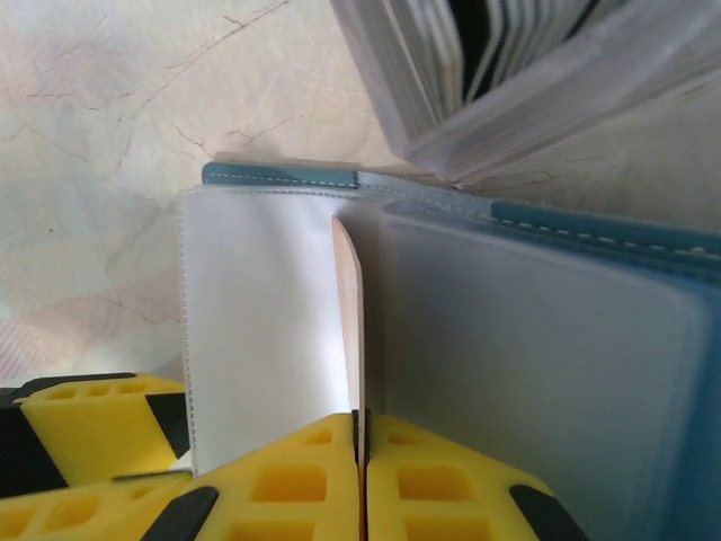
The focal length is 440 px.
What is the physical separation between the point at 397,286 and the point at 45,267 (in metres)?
0.241

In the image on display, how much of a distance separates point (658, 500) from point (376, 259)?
76mm

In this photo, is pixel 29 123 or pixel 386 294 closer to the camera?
pixel 386 294

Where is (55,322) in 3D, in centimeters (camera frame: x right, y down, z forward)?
(-18.7, 3.2, 27.4)

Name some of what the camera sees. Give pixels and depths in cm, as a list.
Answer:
- holder (608, 225): 8.0 cm

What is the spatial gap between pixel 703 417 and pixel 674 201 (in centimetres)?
3.6

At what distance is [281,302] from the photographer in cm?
14.0

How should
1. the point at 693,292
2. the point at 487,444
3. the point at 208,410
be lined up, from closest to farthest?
the point at 693,292
the point at 487,444
the point at 208,410

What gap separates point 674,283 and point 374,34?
75 mm

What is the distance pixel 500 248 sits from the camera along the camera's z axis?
0.302 ft

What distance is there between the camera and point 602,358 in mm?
82

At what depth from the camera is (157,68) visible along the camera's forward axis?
0.475 ft

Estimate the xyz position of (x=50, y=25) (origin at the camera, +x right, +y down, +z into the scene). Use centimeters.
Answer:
(-12.4, -10.0, 17.8)

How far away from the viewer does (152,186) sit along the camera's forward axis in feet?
0.545

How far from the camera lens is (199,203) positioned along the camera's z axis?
13.8 cm

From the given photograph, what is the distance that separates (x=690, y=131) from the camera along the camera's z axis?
70mm

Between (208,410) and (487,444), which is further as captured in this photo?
(208,410)

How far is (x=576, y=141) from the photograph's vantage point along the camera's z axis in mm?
79
